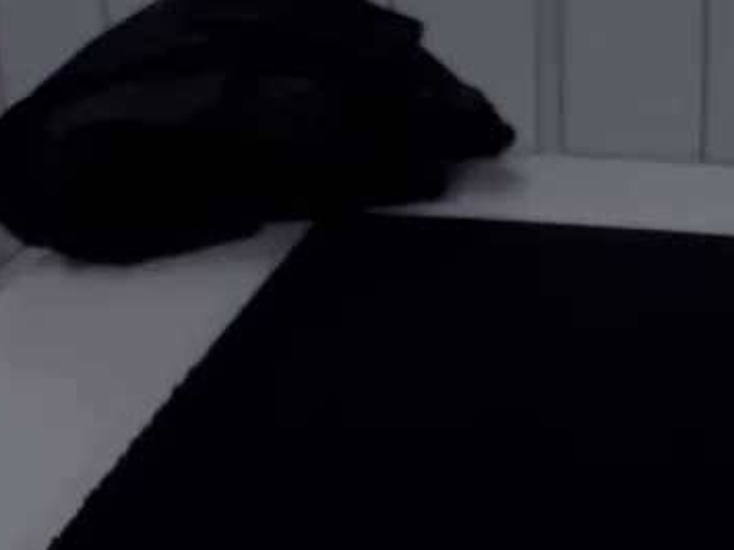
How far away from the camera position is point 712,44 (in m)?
3.24

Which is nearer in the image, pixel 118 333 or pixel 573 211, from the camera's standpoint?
pixel 118 333

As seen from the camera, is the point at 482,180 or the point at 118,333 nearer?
the point at 118,333

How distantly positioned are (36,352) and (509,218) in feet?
1.37

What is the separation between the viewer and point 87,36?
3620 millimetres

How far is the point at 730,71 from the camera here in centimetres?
326.4

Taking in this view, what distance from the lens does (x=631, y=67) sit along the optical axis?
10.925ft

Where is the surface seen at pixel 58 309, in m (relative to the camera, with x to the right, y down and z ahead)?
(-0.220, 0.023, 0.793)

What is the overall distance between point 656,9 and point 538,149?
1.931ft

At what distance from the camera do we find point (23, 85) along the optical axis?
3720mm

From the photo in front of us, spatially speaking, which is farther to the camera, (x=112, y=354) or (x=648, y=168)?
(x=648, y=168)

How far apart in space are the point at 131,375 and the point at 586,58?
9.441 ft

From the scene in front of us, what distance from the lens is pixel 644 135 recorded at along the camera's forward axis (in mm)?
3413

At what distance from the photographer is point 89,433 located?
0.62 meters

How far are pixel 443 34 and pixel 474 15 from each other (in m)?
0.11

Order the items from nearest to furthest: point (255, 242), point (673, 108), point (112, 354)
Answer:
1. point (112, 354)
2. point (255, 242)
3. point (673, 108)

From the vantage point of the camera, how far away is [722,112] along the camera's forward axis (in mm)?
3325

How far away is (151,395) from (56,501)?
4.88 inches

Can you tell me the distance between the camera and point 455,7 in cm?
336.2

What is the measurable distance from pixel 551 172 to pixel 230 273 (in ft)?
1.24

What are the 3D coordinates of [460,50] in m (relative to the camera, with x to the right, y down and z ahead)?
(0.286, -0.688, 3.418)

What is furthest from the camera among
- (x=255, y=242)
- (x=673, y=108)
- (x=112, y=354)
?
(x=673, y=108)

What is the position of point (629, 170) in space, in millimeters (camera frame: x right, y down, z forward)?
(256, -104, 1084)
